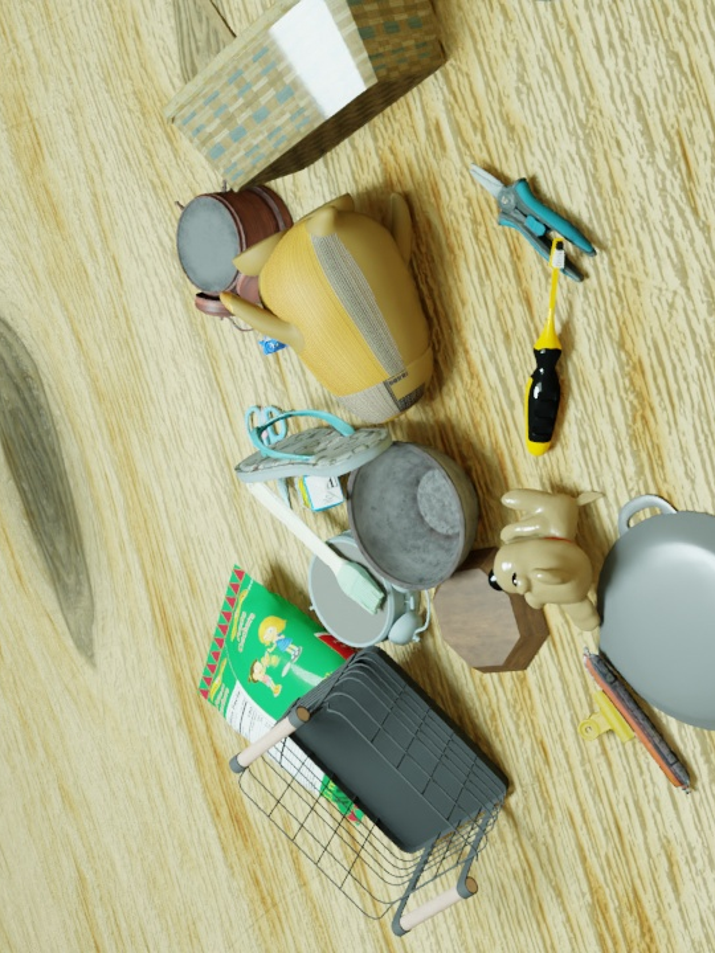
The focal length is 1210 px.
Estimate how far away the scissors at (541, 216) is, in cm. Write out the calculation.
Edges: (470, 167), (584, 277)
True span across the line of sight ≈ 13.5 cm
Span in the image = √((584 − 470)² + (277 − 167)²) = 158 px
Distance = focal length × true span ÷ span in the image = 1210 × 13.5 ÷ 158 = 103.4 cm
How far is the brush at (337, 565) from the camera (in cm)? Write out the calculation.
Edges: (245, 484), (380, 605)
True span across the line of sight ≈ 18.7 cm
Span in the image = √((380 − 245)² + (605 − 484)²) = 181 px
Distance = focal length × true span ÷ span in the image = 1210 × 18.7 ÷ 181 = 125.0 cm
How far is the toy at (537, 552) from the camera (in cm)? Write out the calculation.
Edges: (586, 491), (586, 632)
True span across the line of sight ≈ 12.3 cm
Span in the image = 632 − 491 = 141 px
Distance = focal length × true span ÷ span in the image = 1210 × 12.3 ÷ 141 = 105.6 cm
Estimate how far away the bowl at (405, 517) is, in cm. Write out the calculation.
Edges: (412, 443), (412, 591)
True span across the line of sight ≈ 14.2 cm
Span in the image = 591 − 443 = 148 px
Distance = focal length × true span ÷ span in the image = 1210 × 14.2 ÷ 148 = 116.1 cm
